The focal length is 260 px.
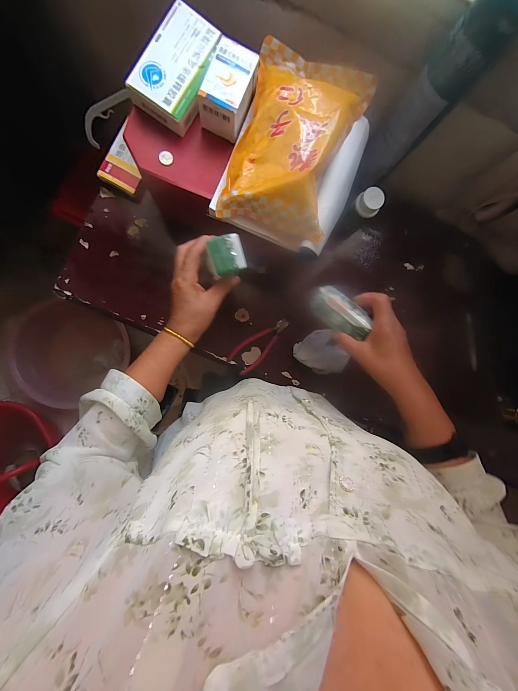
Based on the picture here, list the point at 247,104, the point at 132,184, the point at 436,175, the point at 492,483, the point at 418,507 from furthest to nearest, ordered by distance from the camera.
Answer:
the point at 436,175 → the point at 132,184 → the point at 247,104 → the point at 492,483 → the point at 418,507

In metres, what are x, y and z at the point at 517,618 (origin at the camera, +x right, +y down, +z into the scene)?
(0.164, 0.172, 0.165)

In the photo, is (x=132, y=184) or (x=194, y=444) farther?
(x=132, y=184)

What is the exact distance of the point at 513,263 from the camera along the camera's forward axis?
1.738ft

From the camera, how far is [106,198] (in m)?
0.478

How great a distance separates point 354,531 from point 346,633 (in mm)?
55

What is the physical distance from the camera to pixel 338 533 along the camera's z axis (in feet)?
0.607

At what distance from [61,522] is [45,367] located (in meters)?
1.200

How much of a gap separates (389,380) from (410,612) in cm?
24.2

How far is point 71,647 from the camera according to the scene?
124 mm

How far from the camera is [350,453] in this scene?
248 millimetres

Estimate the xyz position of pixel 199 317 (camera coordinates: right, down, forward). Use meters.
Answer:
(-0.080, -0.038, 0.353)

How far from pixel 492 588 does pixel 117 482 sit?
290 millimetres

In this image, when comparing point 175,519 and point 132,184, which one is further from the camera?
point 132,184

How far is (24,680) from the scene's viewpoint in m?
0.117

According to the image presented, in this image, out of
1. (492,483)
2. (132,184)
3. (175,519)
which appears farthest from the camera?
(132,184)

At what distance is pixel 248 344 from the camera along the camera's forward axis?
0.507m

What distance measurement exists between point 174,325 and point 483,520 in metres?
0.434

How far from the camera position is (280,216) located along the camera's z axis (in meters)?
0.345

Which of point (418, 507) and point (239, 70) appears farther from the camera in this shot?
point (239, 70)

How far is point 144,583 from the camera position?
0.459ft

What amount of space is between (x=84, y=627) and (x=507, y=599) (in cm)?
25.6

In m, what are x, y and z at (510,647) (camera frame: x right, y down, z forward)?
(0.149, 0.179, 0.154)
